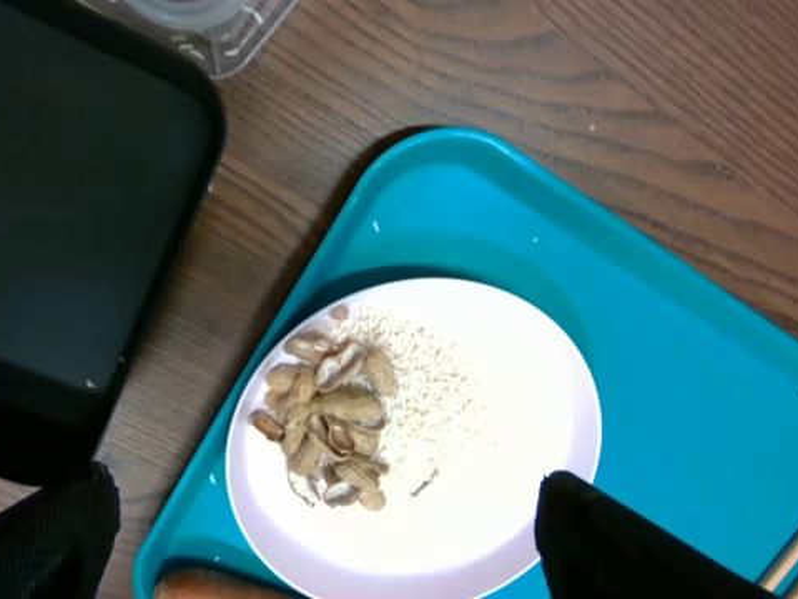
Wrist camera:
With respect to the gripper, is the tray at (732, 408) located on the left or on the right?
Right.
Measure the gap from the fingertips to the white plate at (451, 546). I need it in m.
Roughly 0.236 m.
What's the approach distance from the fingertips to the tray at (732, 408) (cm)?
Roughly 17.1 cm.
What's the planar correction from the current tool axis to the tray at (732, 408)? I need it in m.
0.225 m to the right / 0.112 m down.
